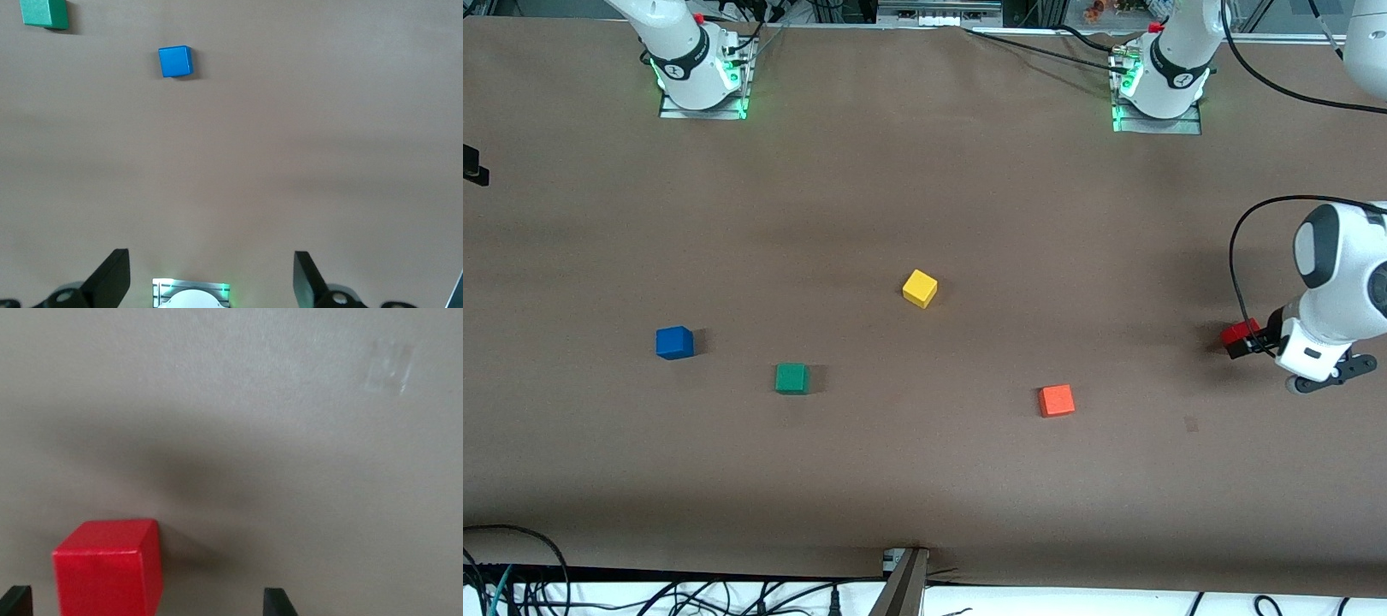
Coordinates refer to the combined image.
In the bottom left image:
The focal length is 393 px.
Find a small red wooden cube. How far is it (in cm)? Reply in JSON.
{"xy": [107, 575], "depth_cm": 20.6}
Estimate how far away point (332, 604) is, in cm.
24.2
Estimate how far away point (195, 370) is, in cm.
23.0
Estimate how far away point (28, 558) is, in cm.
26.0
